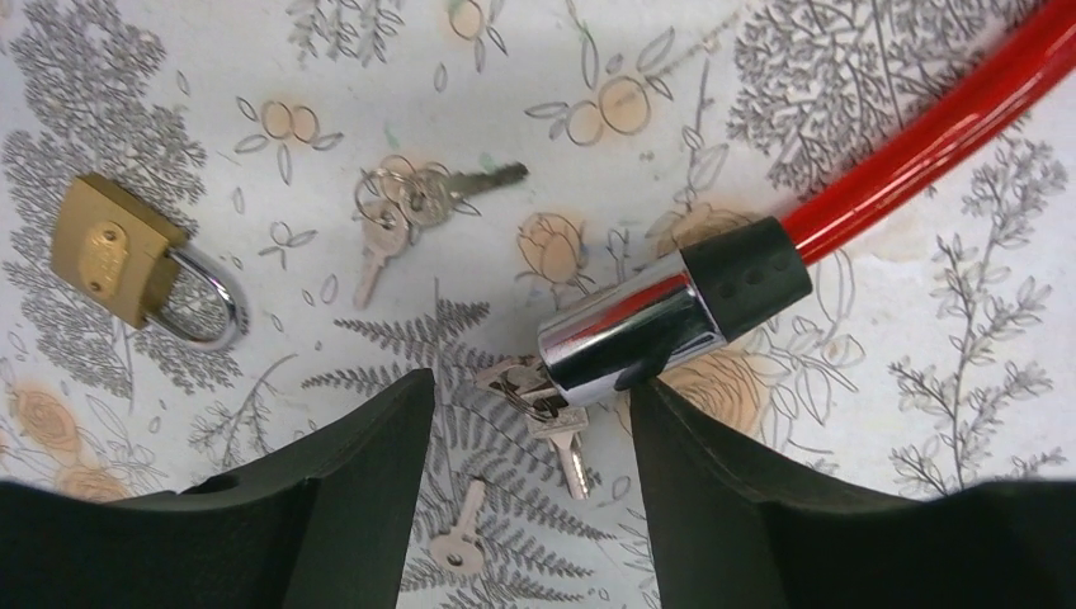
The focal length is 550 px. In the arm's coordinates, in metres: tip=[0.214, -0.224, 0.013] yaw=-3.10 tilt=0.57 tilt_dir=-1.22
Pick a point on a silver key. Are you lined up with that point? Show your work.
Silver key: at (562, 428)
Going straight down, the gripper lands at: (534, 375)
Gap right in the image: about 0.007 m
Gap up in the image: about -0.017 m
Image right, in the arm's axes = (cos(yaw), sin(yaw)) = (cos(-3.10), sin(-3.10)) = (-0.999, -0.042)
Image up, in the arm's axes = (-sin(yaw), cos(yaw)) = (0.042, -0.999)
Move = gap right * image right + gap up * image up = 0.007 * (-0.999, -0.042) + (-0.017) * (0.042, -0.999) = (-0.008, 0.017) m
New position = tip + move = (0.214, -0.224) + (-0.008, 0.017) = (0.206, -0.207) m
Length of the move = sqrt((-0.008)^2 + 0.017^2) = 0.019 m
Lined up (within 0.02 m)? 0.019 < 0.02, so yes
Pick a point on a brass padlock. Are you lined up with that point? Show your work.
Brass padlock: at (121, 253)
Going straight down, the gripper lands at: (534, 375)
Gap right in the image: about -0.121 m
Gap up in the image: about 0.030 m
Image right, in the arm's axes = (cos(yaw), sin(yaw)) = (cos(-3.10), sin(-3.10)) = (-0.999, -0.042)
Image up, in the arm's axes = (-sin(yaw), cos(yaw)) = (0.042, -0.999)
Move = gap right * image right + gap up * image up = -0.121 * (-0.999, -0.042) + 0.030 * (0.042, -0.999) = (0.122, -0.025) m
New position = tip + move = (0.214, -0.224) + (0.122, -0.025) = (0.336, -0.249) m
Length of the move = sqrt(0.122^2 + (-0.025)^2) = 0.125 m
Lined up (within 0.02 m)? 0.125 >= 0.02, so no
